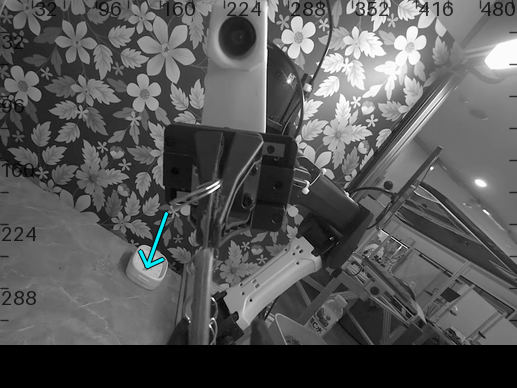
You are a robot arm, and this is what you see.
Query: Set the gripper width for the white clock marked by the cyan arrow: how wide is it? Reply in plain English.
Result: About 3.7 inches, judging by the image.
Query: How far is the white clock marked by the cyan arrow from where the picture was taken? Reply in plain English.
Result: 24.2 inches.
